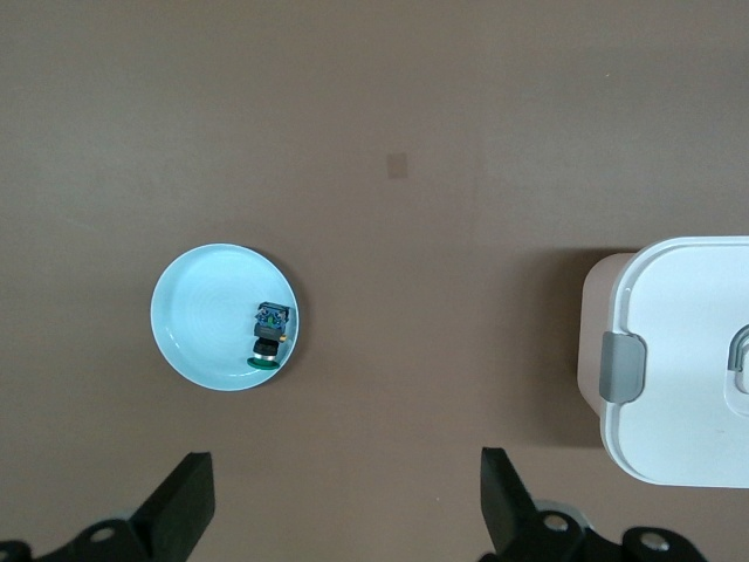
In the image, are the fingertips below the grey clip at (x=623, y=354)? Yes.
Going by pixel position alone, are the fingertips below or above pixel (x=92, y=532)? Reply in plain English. In the camera image, the fingertips are above pixel (x=92, y=532).
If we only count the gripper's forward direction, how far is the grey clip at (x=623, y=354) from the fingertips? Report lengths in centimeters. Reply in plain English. About 24.2 cm.
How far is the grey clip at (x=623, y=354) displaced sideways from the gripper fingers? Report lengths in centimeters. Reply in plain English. From here, 23.1 cm right.
